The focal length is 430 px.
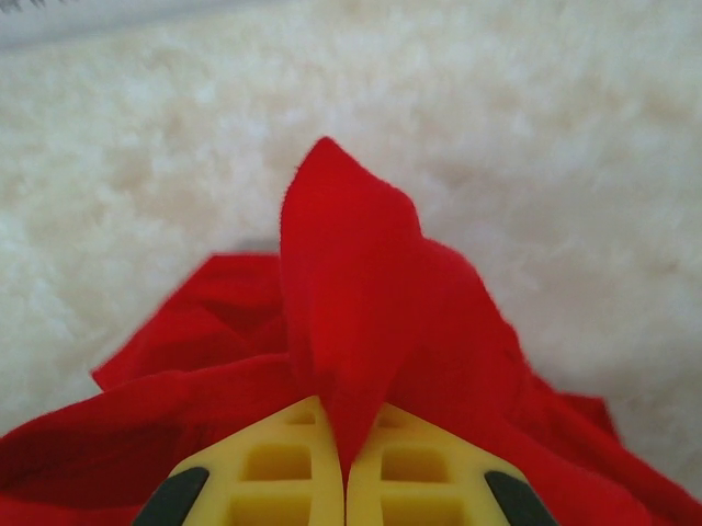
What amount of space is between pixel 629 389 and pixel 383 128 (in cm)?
24.0

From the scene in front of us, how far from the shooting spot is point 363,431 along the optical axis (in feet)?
0.248

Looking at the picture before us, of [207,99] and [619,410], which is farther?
[207,99]

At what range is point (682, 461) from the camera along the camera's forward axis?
21.6 cm

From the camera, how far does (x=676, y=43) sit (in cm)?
33.8

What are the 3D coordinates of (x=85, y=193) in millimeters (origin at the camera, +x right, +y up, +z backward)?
(-213, 60, -351)

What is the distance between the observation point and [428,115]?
33.9cm

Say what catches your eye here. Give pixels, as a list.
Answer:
- plain bright red cloth t-shirt [362, 284]

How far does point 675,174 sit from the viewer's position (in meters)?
0.288

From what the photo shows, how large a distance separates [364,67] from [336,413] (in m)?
0.356

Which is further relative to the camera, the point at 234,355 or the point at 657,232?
the point at 657,232

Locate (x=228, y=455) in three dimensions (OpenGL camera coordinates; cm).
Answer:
(-1.8, -3.0, -6.9)

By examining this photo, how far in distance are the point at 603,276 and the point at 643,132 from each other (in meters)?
0.124

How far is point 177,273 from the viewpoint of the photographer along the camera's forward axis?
305mm

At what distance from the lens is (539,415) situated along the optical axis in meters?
0.206

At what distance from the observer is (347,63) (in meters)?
0.378

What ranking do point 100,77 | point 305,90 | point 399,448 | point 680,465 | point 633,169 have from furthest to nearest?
point 100,77, point 305,90, point 633,169, point 680,465, point 399,448

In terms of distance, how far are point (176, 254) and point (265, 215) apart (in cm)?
7.1
